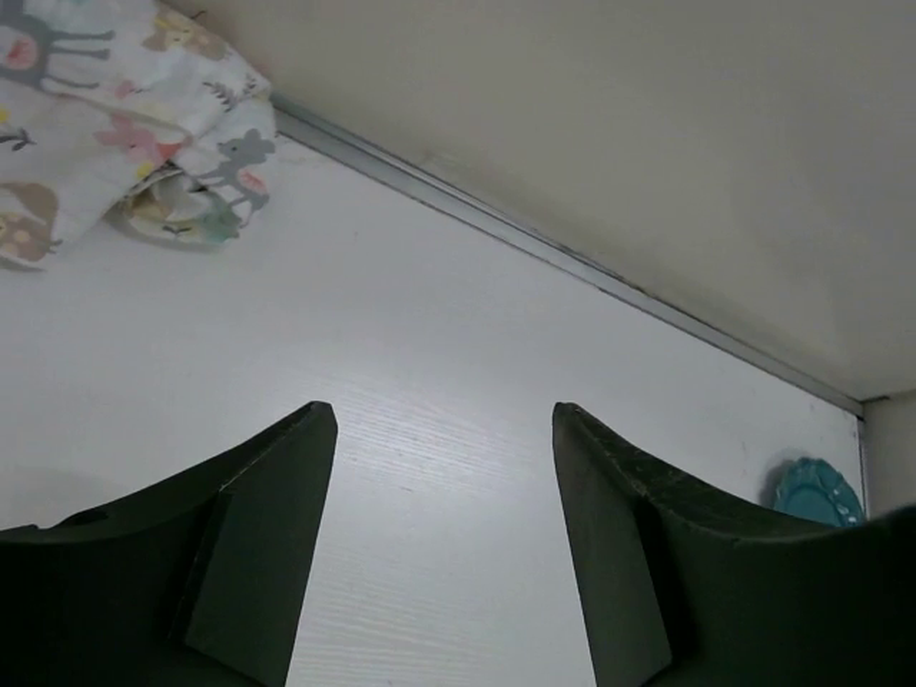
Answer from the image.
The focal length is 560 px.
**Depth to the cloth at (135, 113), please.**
0.409 m

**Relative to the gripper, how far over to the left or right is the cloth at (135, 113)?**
left 0.234 m

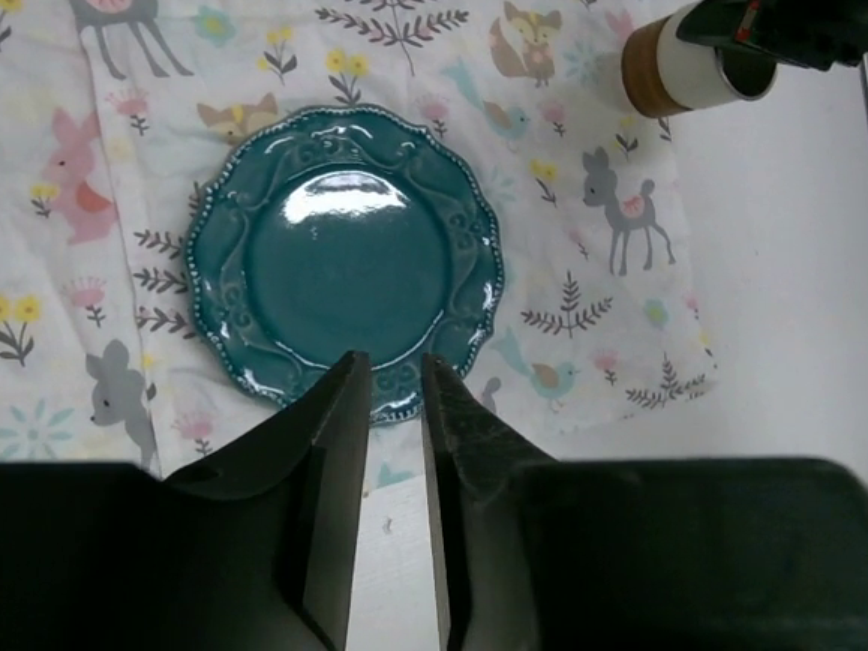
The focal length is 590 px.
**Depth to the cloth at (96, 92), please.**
0.337 m

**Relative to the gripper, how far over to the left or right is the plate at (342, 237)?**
left 0.041 m

